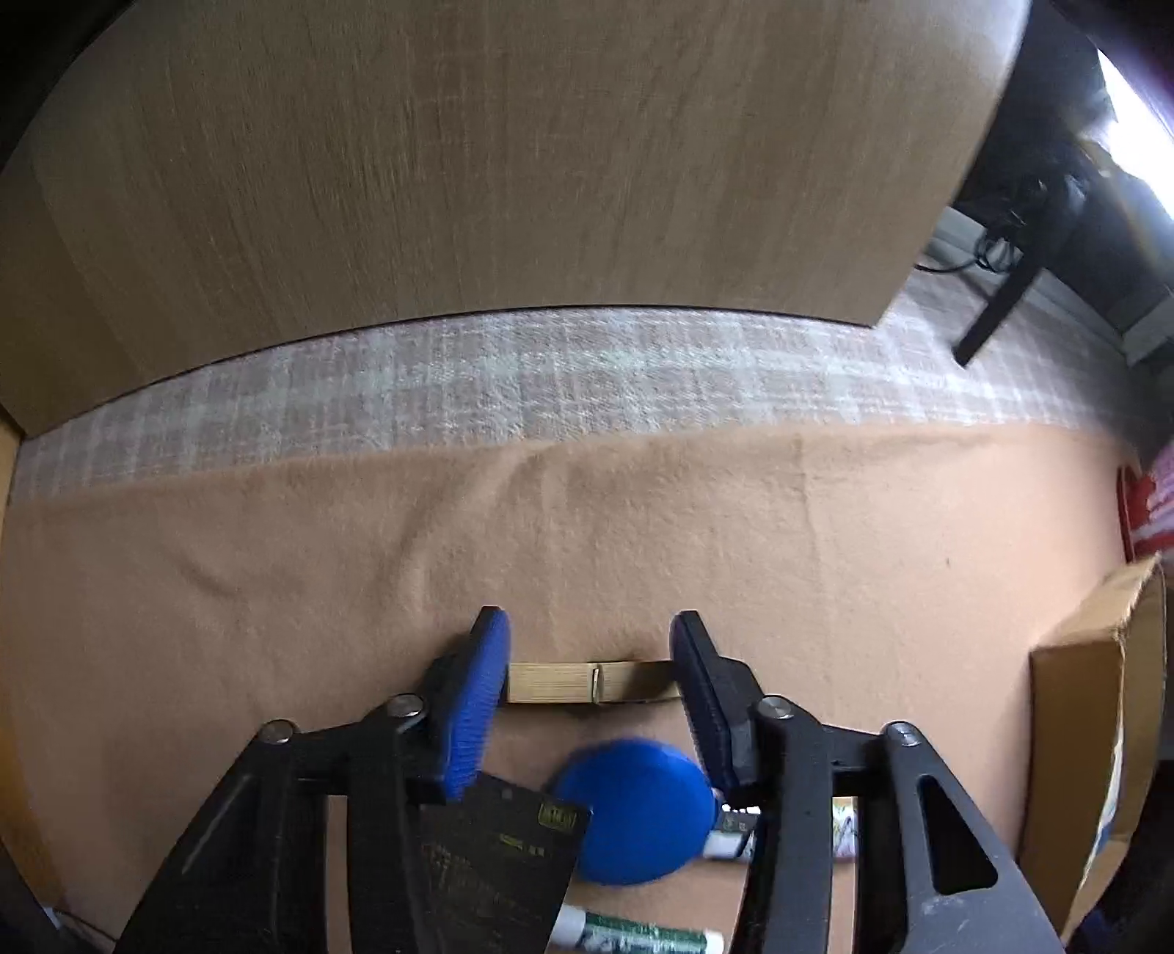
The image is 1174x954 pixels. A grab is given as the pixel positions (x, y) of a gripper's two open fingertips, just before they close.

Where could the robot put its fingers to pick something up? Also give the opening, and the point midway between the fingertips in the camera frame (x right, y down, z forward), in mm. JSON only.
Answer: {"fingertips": [[586, 639], [594, 723]], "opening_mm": 25, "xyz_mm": [0, 52, 123]}

